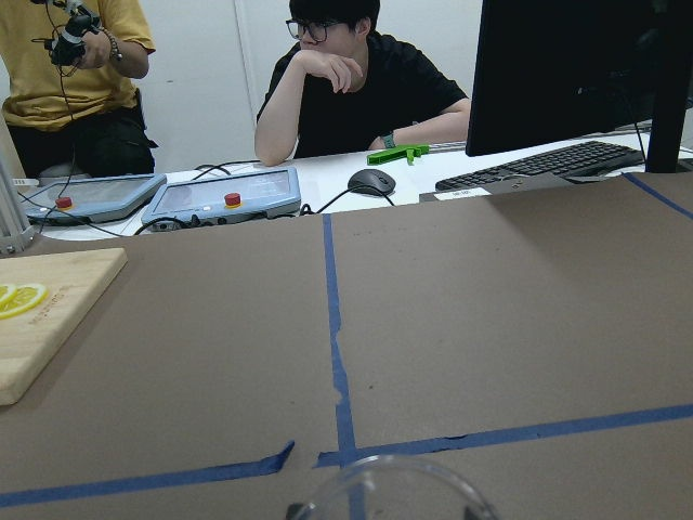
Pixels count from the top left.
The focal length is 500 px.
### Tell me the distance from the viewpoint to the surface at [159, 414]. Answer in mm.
344 mm

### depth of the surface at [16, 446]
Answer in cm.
32.7 cm

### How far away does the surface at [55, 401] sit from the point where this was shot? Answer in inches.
14.4 in

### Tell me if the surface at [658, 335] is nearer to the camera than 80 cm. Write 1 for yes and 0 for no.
1

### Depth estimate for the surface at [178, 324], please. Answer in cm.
44.5 cm

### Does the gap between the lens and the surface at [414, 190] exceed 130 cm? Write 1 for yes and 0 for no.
0

